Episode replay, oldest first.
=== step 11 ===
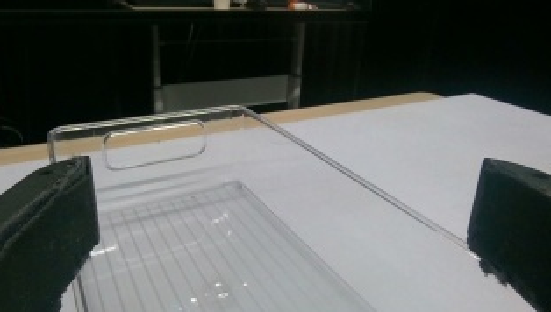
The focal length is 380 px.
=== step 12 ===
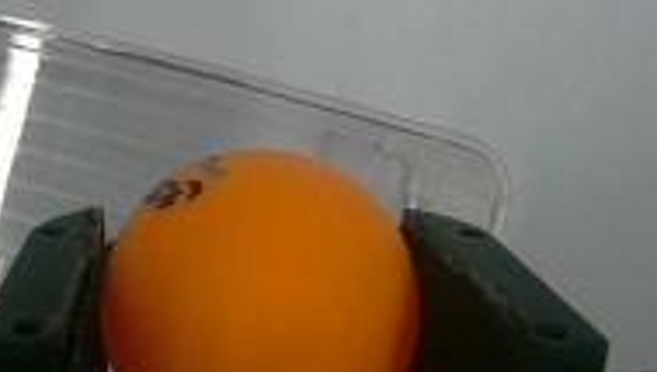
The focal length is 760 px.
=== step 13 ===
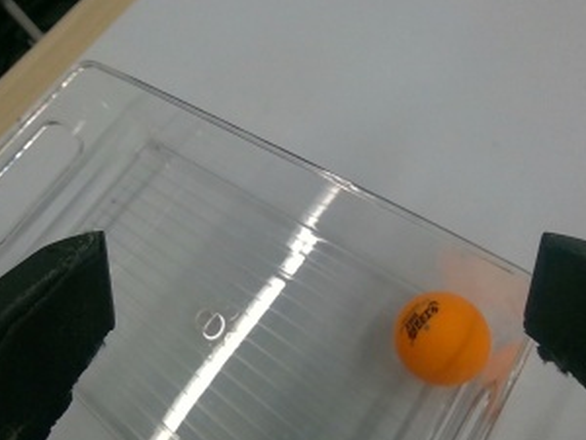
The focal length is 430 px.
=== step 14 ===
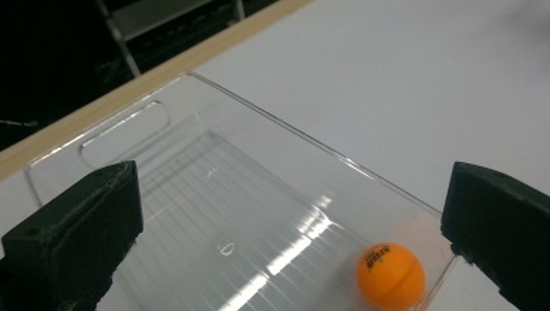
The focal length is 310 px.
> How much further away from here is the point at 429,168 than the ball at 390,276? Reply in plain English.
Taking the ball at 390,276 as the reference, the point at 429,168 is farther away by 10.2 centimetres.
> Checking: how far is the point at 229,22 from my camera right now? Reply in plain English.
The distance between the lens and the point at 229,22 is 206.2 centimetres.
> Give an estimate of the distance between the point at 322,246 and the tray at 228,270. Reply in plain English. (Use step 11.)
The tray at 228,270 lies at a distance from the point at 322,246 of about 7.7 centimetres.
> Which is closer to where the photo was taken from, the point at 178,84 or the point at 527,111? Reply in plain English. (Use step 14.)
Between the point at 178,84 and the point at 527,111, the one closer to the camera is the point at 527,111.
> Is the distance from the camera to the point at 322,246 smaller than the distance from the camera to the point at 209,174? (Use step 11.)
yes
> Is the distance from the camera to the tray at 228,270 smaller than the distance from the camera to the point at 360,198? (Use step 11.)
yes
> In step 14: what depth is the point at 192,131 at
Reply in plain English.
The distance between the lens and the point at 192,131 is 35.3 centimetres.
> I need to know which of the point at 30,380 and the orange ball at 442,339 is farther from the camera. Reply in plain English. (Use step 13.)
Of the two, the point at 30,380 and the orange ball at 442,339, the farther is the orange ball at 442,339.
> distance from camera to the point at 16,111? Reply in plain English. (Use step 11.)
The point at 16,111 lies at roughly 141.6 centimetres from the camera.
